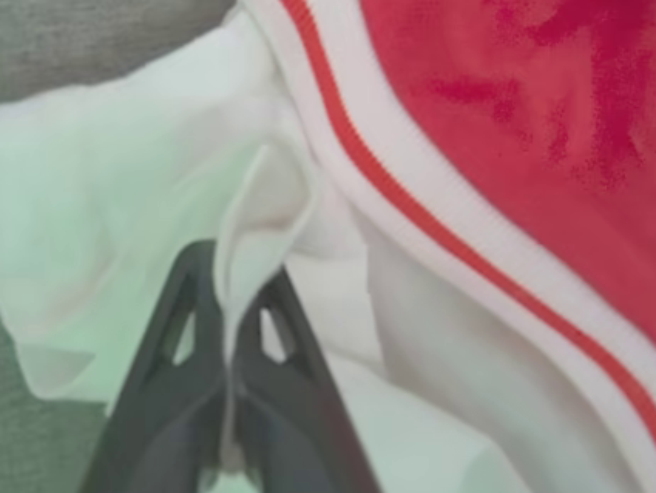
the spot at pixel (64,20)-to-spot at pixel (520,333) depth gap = 2.3 centimetres
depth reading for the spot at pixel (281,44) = 12.3 centimetres
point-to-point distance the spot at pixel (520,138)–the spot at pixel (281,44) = 5.4 centimetres
